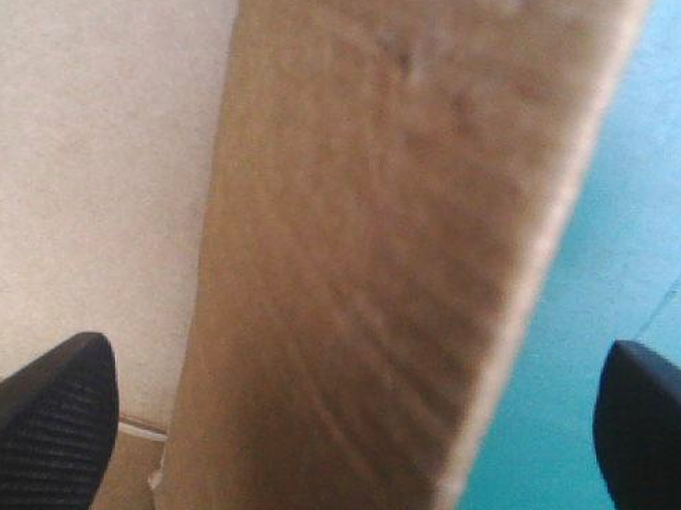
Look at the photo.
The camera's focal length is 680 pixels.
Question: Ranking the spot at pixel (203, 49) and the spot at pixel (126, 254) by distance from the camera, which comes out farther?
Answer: That's the spot at pixel (126, 254).

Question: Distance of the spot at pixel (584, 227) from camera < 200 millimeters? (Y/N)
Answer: Y

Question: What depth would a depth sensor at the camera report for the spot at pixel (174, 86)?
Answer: 158 millimeters.

